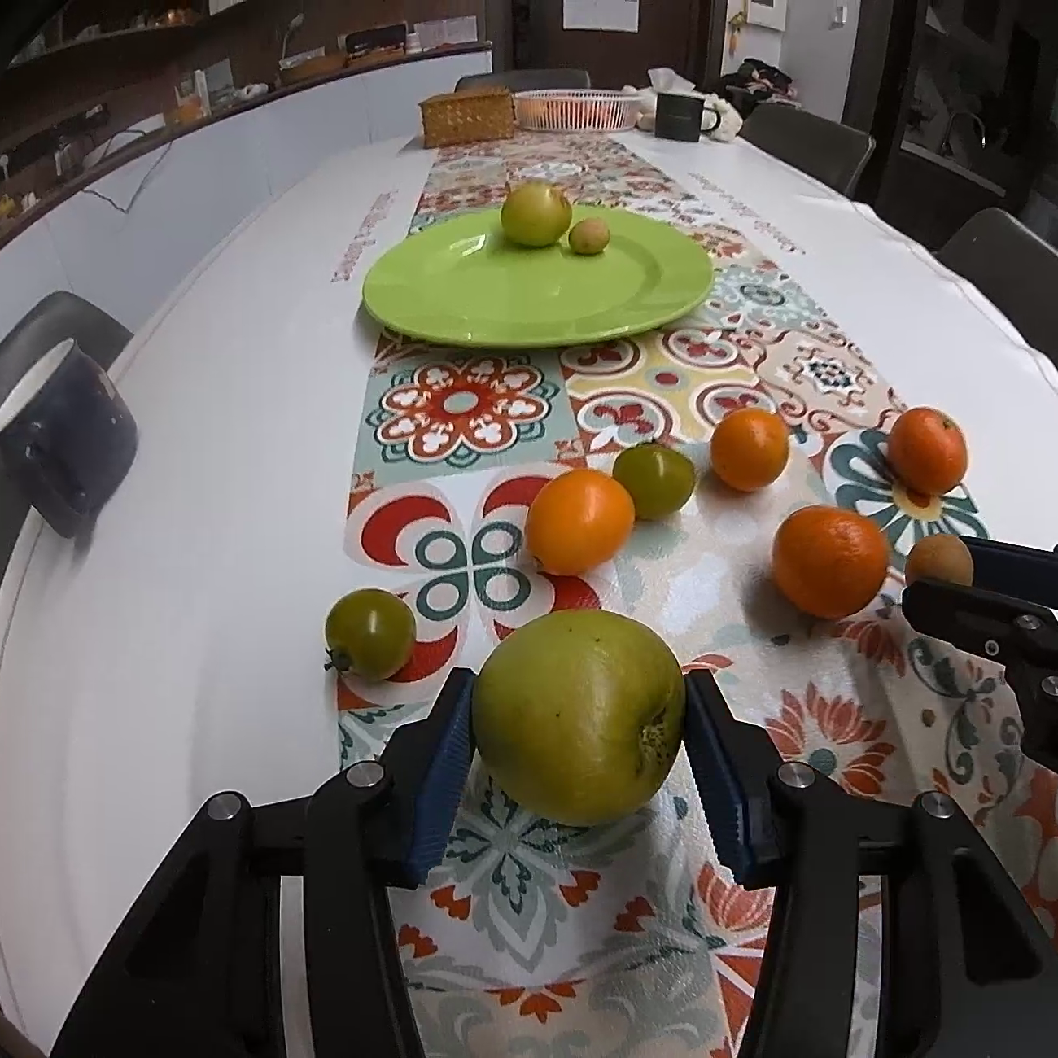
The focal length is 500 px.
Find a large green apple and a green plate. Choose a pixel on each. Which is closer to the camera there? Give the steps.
Large green apple: pixel (578, 703), depth: about 8.9 cm
Green plate: pixel (456, 284), depth: about 27.4 cm
Comparison: 8.9 < 27.4
Closer: large green apple
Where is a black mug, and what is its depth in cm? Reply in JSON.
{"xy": [668, 126], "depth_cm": 62.1}
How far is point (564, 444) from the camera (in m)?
0.202
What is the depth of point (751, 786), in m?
0.072
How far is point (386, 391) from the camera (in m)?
0.224
